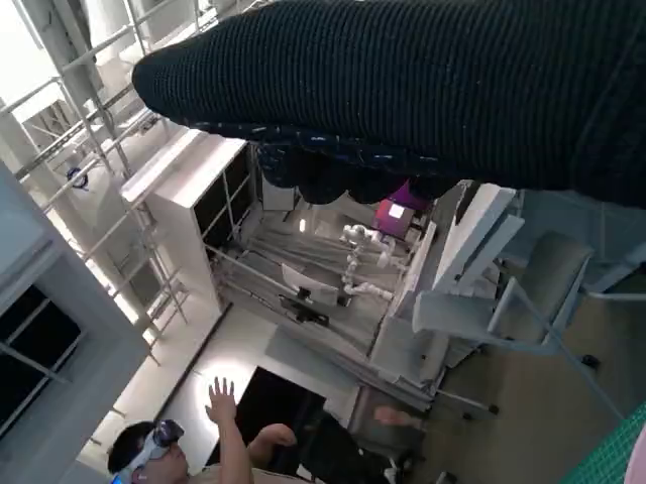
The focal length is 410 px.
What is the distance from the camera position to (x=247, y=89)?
0.078m

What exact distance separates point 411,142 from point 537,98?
20mm

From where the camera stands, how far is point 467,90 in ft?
0.213

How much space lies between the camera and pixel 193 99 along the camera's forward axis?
0.277 feet

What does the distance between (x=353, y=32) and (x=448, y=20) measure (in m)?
0.016

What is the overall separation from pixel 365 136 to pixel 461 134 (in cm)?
1.7

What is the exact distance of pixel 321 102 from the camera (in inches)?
2.90

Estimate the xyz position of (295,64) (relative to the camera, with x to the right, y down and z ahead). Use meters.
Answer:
(-0.005, -0.032, 0.073)

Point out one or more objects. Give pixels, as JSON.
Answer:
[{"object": "person", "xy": [164, 467]}]

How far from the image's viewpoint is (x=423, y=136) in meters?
0.071

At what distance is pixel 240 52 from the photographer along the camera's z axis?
0.077 meters

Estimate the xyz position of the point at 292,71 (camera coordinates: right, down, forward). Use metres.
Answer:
(-0.005, -0.031, 0.074)

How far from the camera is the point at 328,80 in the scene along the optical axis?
72mm

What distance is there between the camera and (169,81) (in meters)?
0.086
